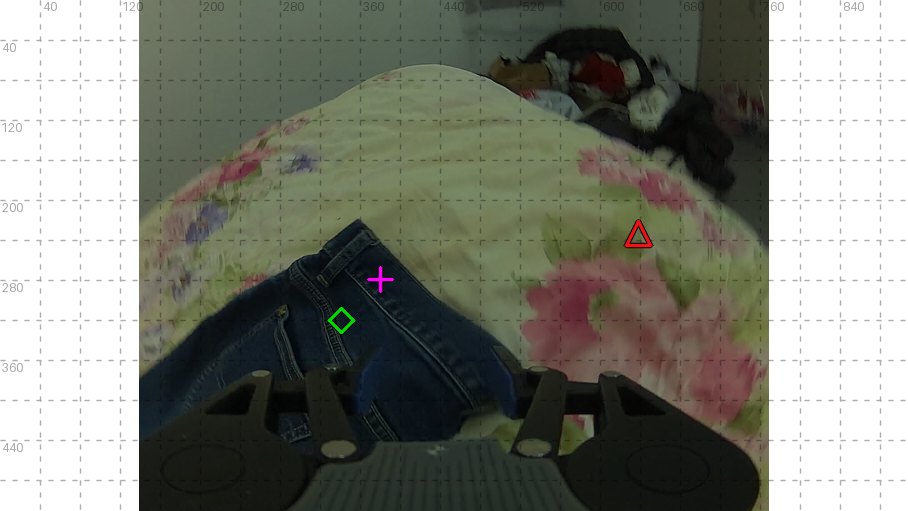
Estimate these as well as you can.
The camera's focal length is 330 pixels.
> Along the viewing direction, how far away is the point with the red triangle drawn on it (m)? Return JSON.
{"result_m": 0.252}
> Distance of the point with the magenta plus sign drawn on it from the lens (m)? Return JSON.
{"result_m": 0.268}
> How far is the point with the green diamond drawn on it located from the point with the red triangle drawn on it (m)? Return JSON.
{"result_m": 0.254}
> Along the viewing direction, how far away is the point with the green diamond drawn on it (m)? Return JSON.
{"result_m": 0.247}
